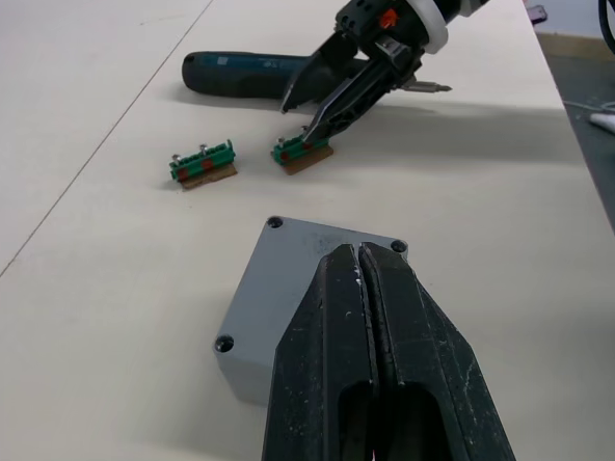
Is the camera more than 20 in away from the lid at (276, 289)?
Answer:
no
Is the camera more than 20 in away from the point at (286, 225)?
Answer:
no
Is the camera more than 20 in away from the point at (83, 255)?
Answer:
no
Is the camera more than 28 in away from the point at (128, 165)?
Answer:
no
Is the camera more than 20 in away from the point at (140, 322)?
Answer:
no
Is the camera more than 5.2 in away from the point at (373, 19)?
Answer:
yes
